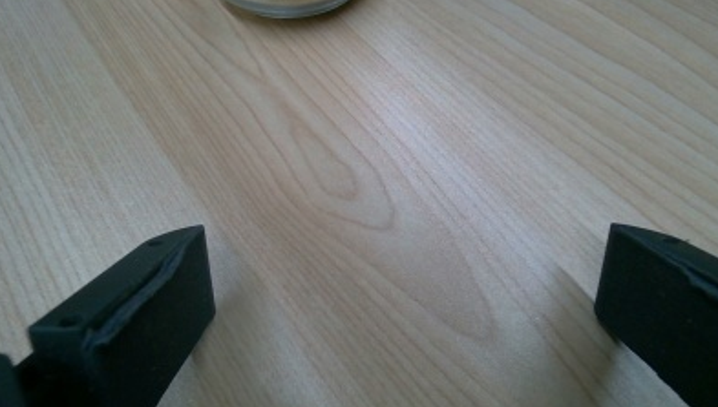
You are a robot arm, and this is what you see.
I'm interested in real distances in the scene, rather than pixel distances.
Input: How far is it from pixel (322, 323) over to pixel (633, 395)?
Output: About 0.048 metres
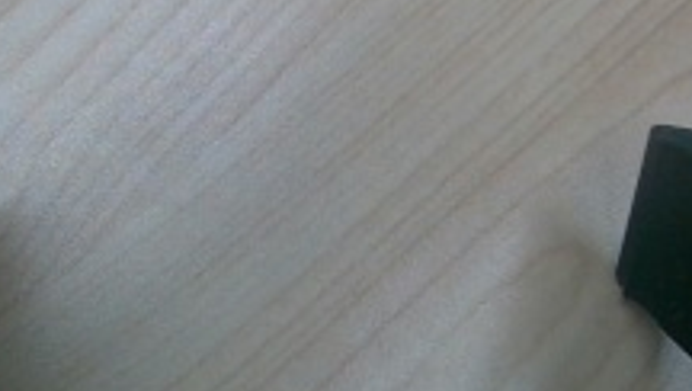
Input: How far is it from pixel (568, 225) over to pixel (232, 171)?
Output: About 0.062 metres
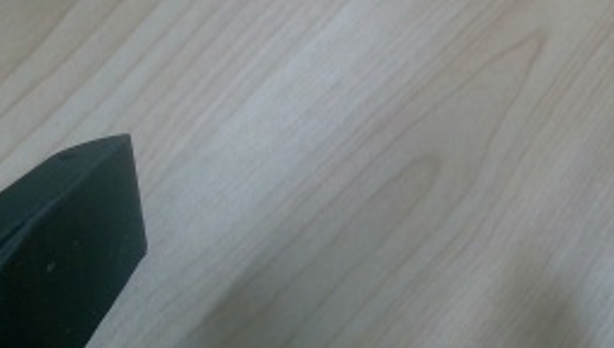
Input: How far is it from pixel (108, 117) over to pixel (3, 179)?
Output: About 0.036 metres
